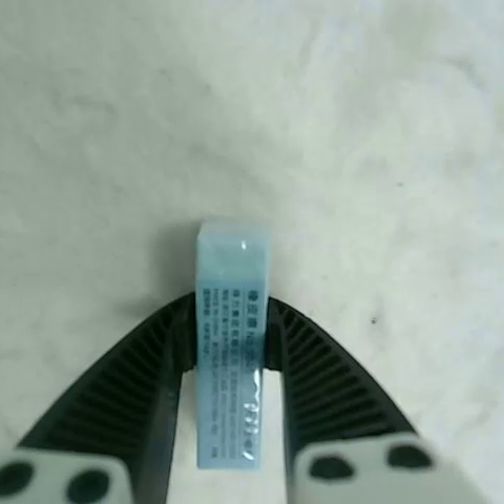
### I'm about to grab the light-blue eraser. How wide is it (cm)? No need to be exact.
Around 2 cm across.

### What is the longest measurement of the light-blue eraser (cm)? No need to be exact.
7 cm end to end.

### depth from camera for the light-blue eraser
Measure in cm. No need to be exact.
Maybe 12 cm.

